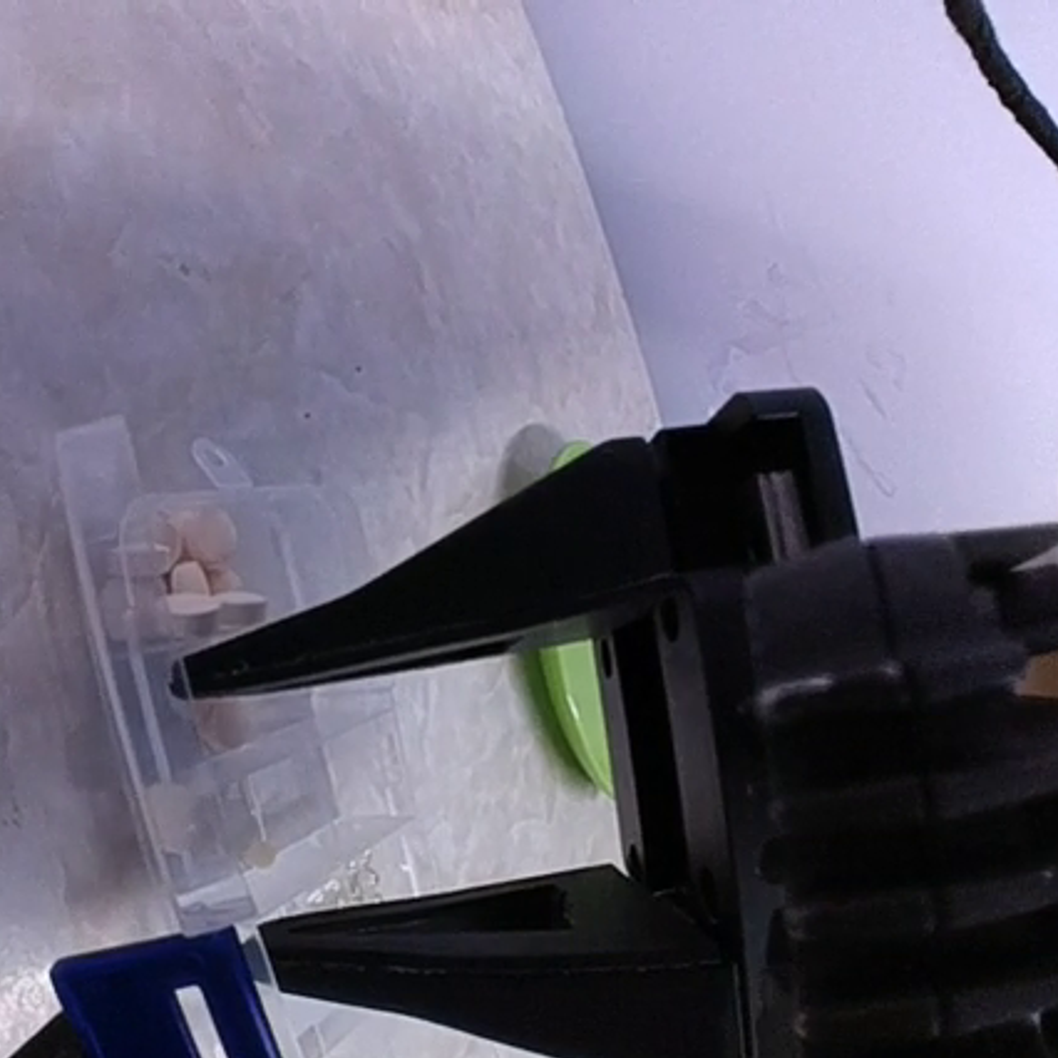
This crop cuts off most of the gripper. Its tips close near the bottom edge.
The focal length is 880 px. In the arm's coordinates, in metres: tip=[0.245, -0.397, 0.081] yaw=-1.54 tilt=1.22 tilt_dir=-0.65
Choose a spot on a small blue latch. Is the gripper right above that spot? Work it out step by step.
Small blue latch: at (122, 994)
Where the gripper would land: (68, 986)
Gap right in the image: about -0.035 m (as if seen from straight overhead; perspective puts the point's pixel right of the landing spot)
Gap up in the image: about 0.005 m
Image right, in the arm's axes = (cos(yaw), sin(yaw)) = (cos(-1.54), sin(-1.54)) = (0.031, -1.000)
Image up, in the arm's axes = (-sin(yaw), cos(yaw)) = (1.000, 0.031)
Move = gap right * image right + gap up * image up = -0.035 * (0.031, -1.000) + 0.005 * (1.000, 0.031) = (0.004, 0.035) m
Goal = tip + move = (0.245, -0.397) + (0.004, 0.035) = (0.249, -0.362) m
Distance to move = sqrt(0.004^2 + 0.035^2) = 0.035 m
Lined up (within 0.02 m)? 0.035 >= 0.02, so no
